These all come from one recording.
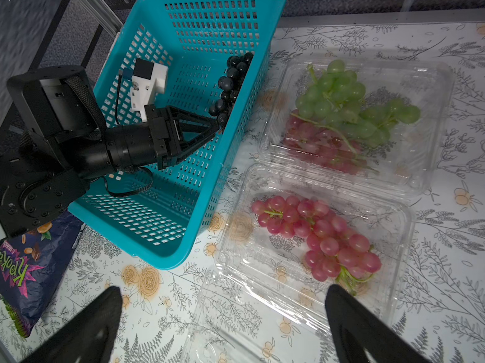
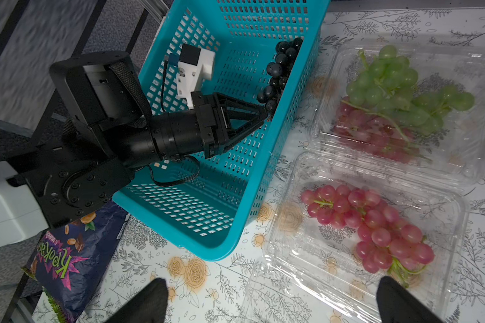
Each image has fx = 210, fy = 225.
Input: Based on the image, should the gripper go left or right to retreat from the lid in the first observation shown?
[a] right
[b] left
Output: b
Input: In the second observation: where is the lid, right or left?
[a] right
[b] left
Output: a
